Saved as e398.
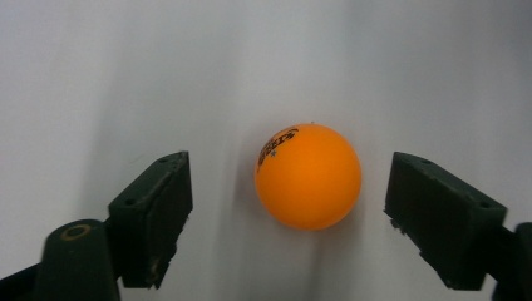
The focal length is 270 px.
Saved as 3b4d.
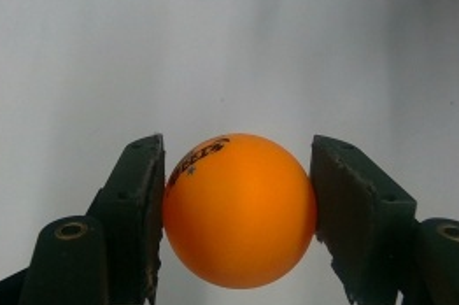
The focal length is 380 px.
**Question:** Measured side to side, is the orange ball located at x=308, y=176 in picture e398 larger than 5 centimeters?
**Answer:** no

